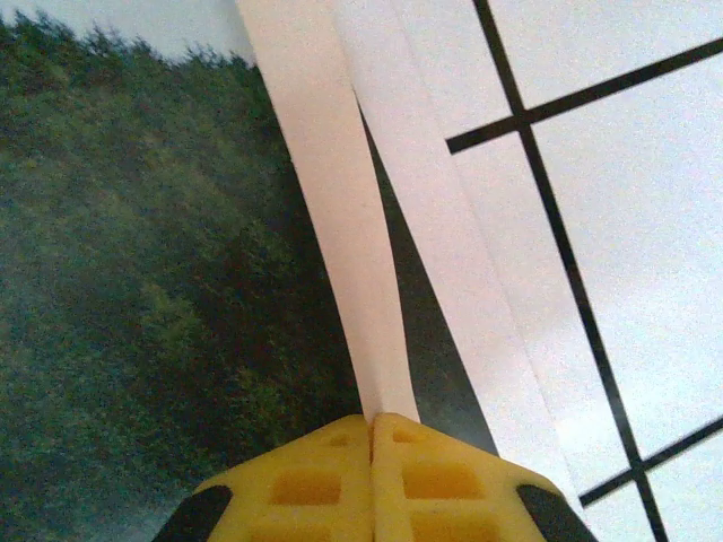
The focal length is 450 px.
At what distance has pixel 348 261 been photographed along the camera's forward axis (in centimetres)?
9.0

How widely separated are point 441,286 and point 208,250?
5.3 cm

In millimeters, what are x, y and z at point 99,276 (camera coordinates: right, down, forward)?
(-53, 0, 90)

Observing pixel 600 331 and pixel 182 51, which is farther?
pixel 600 331

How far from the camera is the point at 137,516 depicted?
0.306 feet

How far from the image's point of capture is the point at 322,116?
8.8 centimetres

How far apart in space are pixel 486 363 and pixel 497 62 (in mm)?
73

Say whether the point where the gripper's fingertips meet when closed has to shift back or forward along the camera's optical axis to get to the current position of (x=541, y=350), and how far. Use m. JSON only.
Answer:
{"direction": "forward", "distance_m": 0.020}

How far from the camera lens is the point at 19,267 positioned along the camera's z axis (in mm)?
87

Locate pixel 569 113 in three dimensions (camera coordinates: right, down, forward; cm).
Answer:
(5.3, -4.1, 11.2)

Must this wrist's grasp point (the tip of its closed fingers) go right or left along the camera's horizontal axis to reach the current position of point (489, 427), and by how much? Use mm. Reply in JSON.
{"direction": "right", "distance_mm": 30}

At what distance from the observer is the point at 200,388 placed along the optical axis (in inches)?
3.74

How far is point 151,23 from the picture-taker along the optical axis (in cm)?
9.1

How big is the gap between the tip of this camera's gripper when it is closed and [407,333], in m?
0.03

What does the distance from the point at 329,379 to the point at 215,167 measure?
0.172 ft

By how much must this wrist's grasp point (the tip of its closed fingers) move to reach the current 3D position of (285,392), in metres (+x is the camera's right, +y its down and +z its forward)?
(-0.019, -0.009, 0.006)

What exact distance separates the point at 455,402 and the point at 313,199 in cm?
6.0

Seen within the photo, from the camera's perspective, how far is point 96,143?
89 millimetres

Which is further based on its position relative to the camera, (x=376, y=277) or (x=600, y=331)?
(x=600, y=331)

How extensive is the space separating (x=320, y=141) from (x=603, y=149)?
76mm

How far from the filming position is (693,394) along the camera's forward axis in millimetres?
124

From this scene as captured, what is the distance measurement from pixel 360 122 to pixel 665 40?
0.09 meters

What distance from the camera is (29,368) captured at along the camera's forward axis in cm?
8.8

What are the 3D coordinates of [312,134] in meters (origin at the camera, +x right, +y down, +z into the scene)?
(-0.010, -0.028, 0.088)
